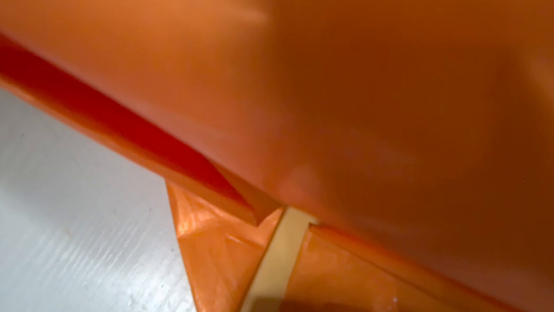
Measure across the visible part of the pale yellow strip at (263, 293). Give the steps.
Physical size: about 1.2 cm
Edge pixels: (249, 288), (281, 301)
Size in pixels = sqrt((281 - 249)^2 + (301 - 288)^2) = 35 px
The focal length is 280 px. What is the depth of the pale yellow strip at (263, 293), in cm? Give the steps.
Depth = focal length * physical size / size in pixels = 280 * 1.2 / 35 = 9.6 cm
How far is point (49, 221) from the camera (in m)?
0.109
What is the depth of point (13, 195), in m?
0.112
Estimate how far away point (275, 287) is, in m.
0.099
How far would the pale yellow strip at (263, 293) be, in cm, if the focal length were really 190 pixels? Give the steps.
Depth = focal length * physical size / size in pixels = 190 * 1.2 / 35 = 6.5 cm
